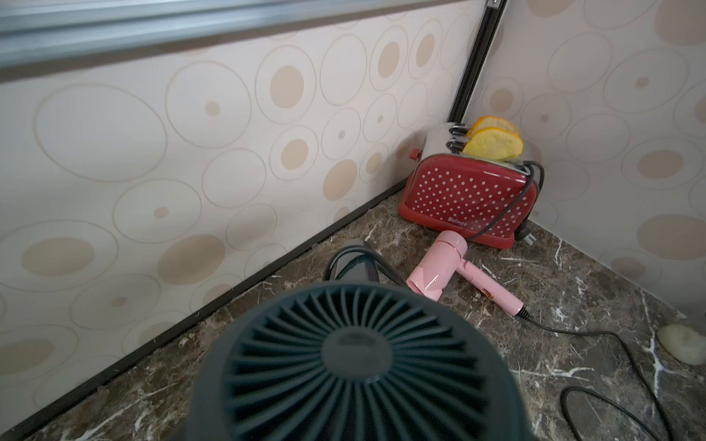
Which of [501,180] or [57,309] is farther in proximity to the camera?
[501,180]

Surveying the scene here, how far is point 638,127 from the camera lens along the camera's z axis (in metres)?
0.499

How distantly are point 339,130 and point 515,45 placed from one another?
483 millimetres

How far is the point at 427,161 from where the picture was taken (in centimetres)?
53.0

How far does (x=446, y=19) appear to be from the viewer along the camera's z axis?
517 mm

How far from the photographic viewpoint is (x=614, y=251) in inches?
24.27

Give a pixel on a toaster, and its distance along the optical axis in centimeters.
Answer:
[465,194], 53.1 centimeters

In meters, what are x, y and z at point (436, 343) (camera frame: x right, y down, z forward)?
(0.023, 0.030, 0.065)

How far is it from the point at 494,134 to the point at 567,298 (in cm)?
36.5

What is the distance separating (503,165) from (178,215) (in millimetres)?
582

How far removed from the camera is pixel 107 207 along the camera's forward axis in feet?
0.996

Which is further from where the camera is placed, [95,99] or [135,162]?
[135,162]

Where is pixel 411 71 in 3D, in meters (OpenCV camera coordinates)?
(0.134, -0.304, 0.536)

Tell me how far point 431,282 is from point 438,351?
1.480 ft

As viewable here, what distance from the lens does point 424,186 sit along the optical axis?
56.1 cm

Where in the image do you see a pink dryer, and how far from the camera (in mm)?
[443,266], 498 mm

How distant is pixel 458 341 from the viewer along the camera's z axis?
0.065m

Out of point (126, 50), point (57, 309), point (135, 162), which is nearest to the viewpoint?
point (126, 50)

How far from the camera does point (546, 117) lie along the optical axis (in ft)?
1.984
